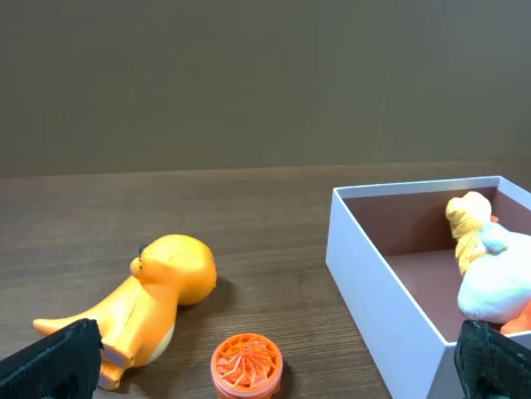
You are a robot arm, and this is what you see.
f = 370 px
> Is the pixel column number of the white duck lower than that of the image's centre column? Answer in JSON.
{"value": "no"}
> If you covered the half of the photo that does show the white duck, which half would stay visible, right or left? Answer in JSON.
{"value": "left"}
